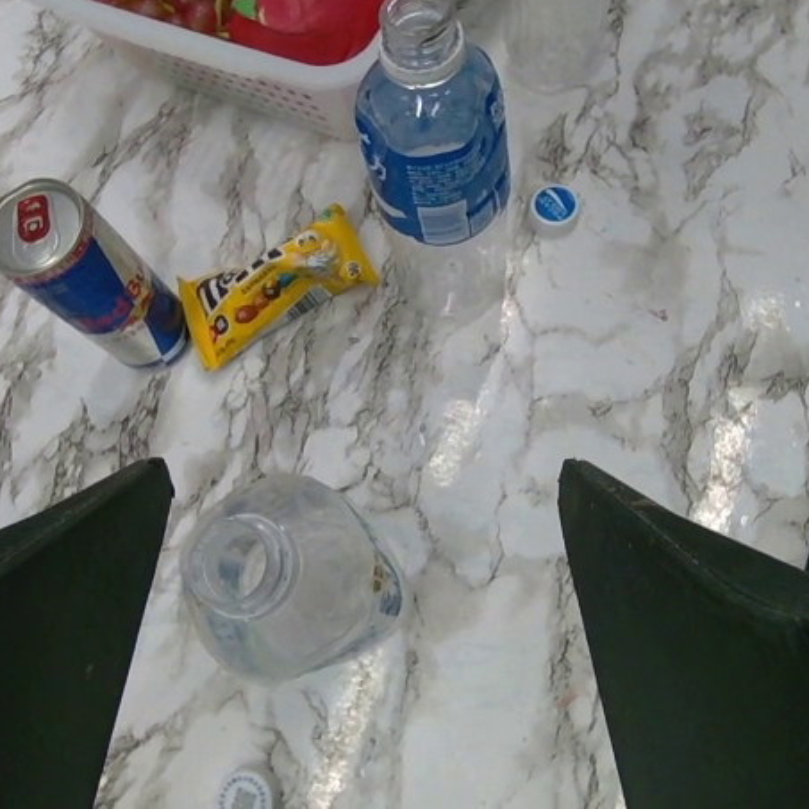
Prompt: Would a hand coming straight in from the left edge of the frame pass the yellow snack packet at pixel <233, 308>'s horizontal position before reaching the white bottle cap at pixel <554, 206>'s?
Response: Yes.

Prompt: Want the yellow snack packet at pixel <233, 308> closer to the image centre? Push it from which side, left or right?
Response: Left.

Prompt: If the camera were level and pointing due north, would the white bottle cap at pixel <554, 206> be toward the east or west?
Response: East.

